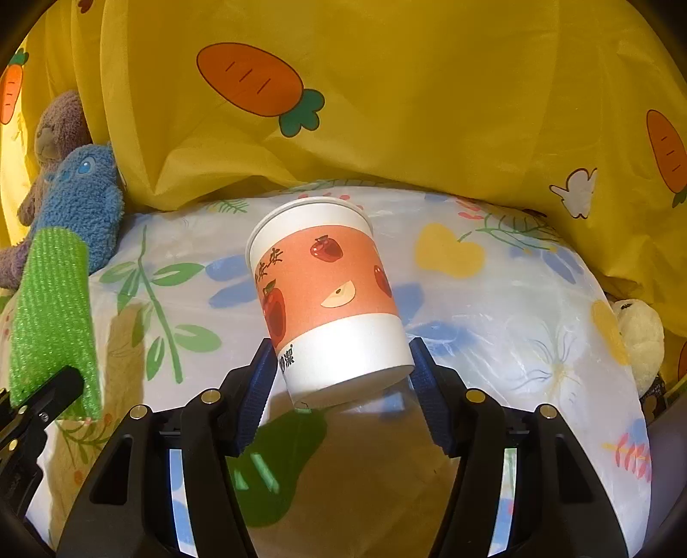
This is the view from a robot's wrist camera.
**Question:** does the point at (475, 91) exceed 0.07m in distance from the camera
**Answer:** Yes.

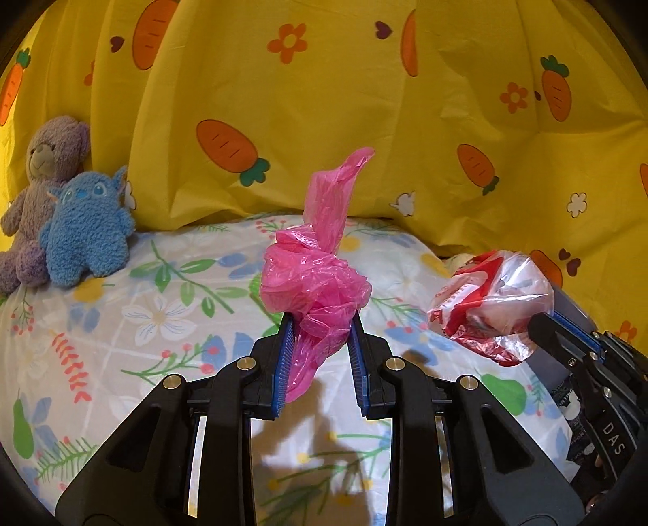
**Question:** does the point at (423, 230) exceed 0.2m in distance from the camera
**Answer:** Yes.

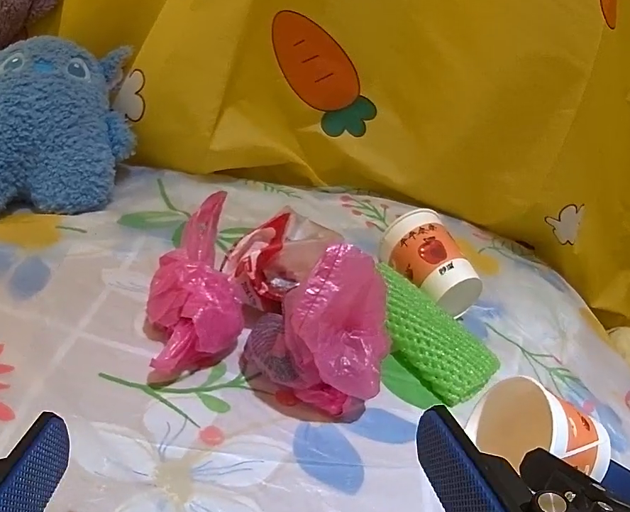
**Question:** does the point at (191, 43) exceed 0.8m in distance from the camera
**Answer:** No.

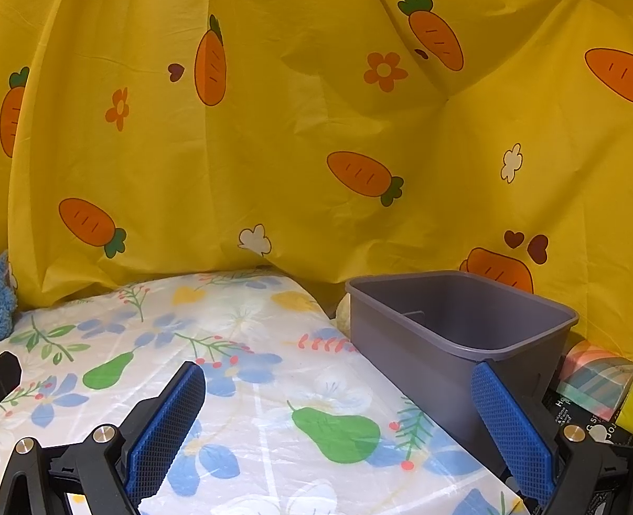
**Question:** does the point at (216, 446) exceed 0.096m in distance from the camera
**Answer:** Yes.

